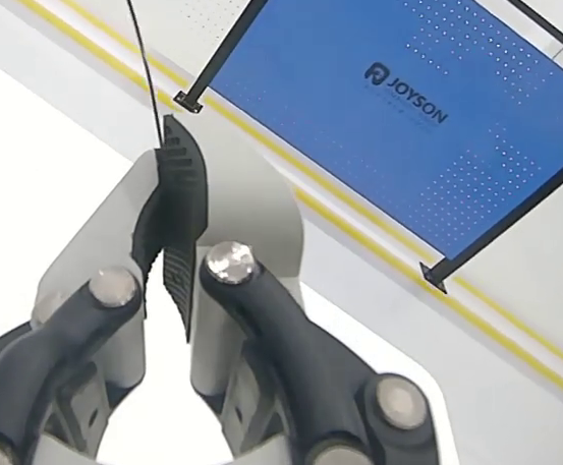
[request] Camera-to-spot at (103,125) range, in meters? Round it.
[reply] 1.6 m
[request] If I'm looking through this camera, how far away is the spot at (376,149), in meters? Round it.
[reply] 2.1 m
[request] What's the front-to-back distance from the spot at (317,391) to the spot at (434,269), relative to the camera, in meters? Round it.
[reply] 2.3 m
[request] Please tell me the depth of the spot at (347,256) as seen from the camera. Give it in meters. Round it.
[reply] 2.2 m
[request] What's the range from the camera to the spot at (351,227), in meters? Round it.
[reply] 2.3 m
[request] In this image, is the spot at (245,360) over 0.14 m away from the camera? Return a boolean.
[reply] false
